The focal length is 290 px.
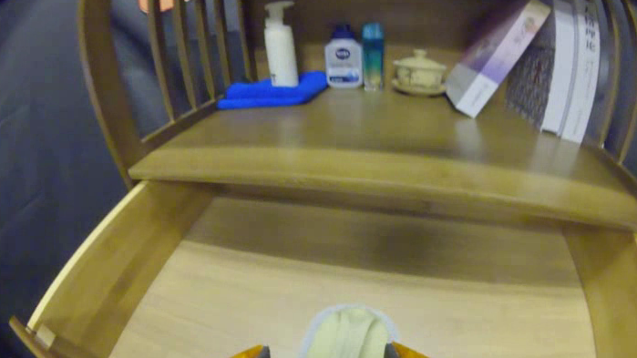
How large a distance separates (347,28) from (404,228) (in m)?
0.37

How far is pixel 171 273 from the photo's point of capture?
10.81 inches

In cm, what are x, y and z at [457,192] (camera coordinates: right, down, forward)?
(9.7, 0.8, 19.1)

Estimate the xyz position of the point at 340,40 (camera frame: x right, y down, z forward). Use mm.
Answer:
(32, -265, 429)

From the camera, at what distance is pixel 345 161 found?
23.7cm

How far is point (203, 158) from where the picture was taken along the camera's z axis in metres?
0.27

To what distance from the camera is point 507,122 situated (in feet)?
1.04

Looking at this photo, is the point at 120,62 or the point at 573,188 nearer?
the point at 573,188

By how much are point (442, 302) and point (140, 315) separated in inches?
11.71

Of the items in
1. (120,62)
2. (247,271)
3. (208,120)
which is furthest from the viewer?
(120,62)

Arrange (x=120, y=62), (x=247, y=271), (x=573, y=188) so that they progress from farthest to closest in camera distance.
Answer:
(x=120, y=62)
(x=247, y=271)
(x=573, y=188)

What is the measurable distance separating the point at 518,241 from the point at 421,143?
174 mm

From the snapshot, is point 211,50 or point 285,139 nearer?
point 285,139

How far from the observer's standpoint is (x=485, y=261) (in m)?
0.25

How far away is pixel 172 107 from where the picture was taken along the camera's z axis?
1.078 ft

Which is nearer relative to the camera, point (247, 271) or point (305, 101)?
point (247, 271)

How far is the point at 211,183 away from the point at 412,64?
13.47 inches

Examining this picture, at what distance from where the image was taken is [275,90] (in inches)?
15.91

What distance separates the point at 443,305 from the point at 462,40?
464 millimetres

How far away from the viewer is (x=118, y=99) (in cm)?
24.2

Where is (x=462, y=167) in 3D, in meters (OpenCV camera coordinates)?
(0.115, -0.015, 0.218)

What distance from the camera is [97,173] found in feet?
2.74

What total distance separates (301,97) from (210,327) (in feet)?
1.10
